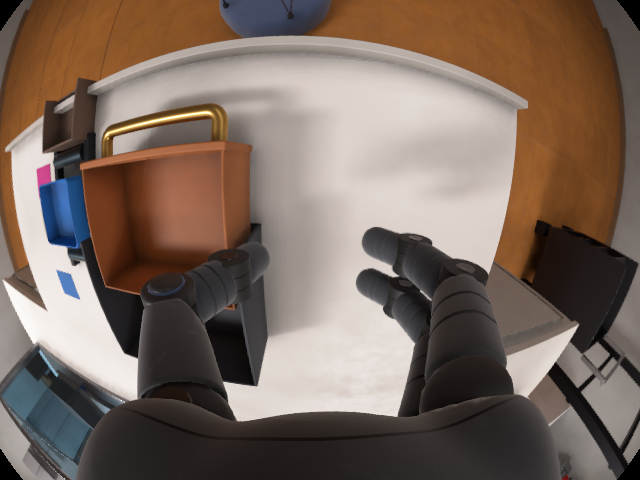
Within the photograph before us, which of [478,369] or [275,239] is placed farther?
[275,239]

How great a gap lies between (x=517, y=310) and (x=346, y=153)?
0.83 m

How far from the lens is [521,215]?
1173 millimetres

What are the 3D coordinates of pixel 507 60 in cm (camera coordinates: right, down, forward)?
(121.9, -116.7, 80.1)

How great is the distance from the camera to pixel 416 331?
0.11 metres

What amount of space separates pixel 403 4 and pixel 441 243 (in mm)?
1407

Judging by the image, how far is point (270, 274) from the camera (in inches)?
11.86

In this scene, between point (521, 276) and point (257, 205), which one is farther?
point (521, 276)

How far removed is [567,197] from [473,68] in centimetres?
141.5

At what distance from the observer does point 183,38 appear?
0.76 m

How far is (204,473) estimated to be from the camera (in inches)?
0.63

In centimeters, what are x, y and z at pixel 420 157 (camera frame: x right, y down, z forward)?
(12.4, -10.2, 25.3)

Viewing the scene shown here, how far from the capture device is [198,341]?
0.208 ft

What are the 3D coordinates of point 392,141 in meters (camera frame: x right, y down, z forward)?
(0.086, -0.117, 0.246)

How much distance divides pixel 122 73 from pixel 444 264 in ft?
1.34

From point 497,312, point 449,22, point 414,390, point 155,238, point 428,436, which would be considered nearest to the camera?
point 428,436

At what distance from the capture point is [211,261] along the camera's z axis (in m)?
0.11

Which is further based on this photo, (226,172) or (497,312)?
(497,312)

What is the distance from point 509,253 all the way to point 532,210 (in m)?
0.38

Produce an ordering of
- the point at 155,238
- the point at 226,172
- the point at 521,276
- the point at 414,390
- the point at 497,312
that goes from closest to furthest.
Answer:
1. the point at 414,390
2. the point at 226,172
3. the point at 155,238
4. the point at 497,312
5. the point at 521,276

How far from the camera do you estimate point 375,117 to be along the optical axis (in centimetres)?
23.6

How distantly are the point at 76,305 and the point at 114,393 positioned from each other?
0.46 metres

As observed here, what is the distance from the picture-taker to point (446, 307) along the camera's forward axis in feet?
0.22
